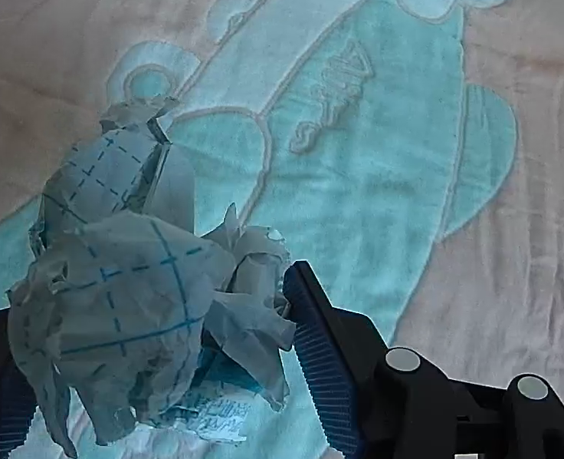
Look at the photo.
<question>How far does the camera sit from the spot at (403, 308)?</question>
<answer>21.8 centimetres</answer>
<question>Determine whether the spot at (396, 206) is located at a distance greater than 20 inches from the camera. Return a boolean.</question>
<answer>false</answer>
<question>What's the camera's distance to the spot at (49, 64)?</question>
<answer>21.0 centimetres</answer>
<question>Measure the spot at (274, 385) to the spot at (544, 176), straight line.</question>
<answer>25.7 centimetres</answer>
